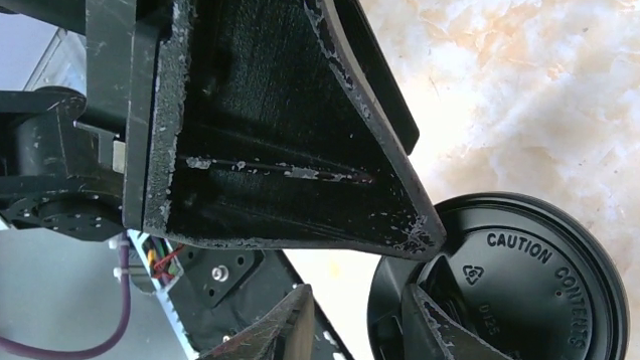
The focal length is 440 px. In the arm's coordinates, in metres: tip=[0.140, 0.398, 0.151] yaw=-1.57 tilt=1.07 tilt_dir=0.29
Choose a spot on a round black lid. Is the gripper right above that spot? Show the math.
Round black lid: pixel (521, 280)
Where the gripper would land: (372, 293)
Error right in the picture ~ 0.051 m
Error up in the picture ~ 0.005 m
Picture right, in the arm's axes = (cos(yaw), sin(yaw)) = (cos(-1.57), sin(-1.57)) = (0.001, -1.000)
Picture up, in the arm's axes = (-sin(yaw), cos(yaw)) = (1.000, 0.001)
Move = error right * picture right + error up * picture up = 0.051 * (0.001, -1.000) + 0.005 * (1.000, 0.001) = (0.005, -0.051) m
Target = tip + move = (0.140, 0.398) + (0.005, -0.051) = (0.145, 0.347) m
Distance to move = sqrt(0.005**2 + (-0.051)**2) = 0.051 m
Lined up (within 0.02 m)? 0.051 >= 0.02, so no
